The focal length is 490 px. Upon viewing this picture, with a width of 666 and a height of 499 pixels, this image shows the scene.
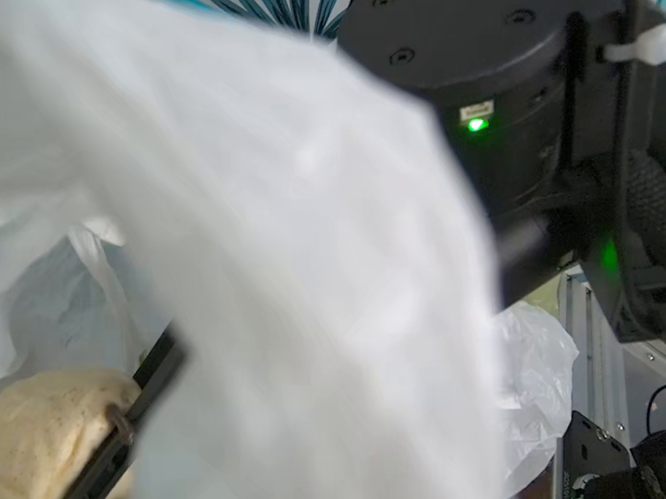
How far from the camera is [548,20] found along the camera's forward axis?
133 mm

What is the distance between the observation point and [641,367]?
785 mm

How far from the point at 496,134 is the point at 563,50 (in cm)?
2.4

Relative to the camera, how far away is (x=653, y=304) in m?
0.174

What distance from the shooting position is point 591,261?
19.2 centimetres

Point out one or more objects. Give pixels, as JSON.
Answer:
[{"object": "pale cream pear", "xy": [35, 468]}]

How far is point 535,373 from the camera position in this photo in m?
0.402

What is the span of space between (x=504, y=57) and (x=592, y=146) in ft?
0.153

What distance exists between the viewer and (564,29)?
0.438 feet

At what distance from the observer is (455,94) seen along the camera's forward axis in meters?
0.128

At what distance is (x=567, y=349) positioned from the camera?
41.7 cm

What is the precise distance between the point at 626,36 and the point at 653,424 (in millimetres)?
694

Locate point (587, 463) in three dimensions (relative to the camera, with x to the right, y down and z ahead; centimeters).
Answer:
(24.7, 20.2, 62.9)

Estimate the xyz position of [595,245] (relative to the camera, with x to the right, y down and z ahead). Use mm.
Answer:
(78, -3, 184)
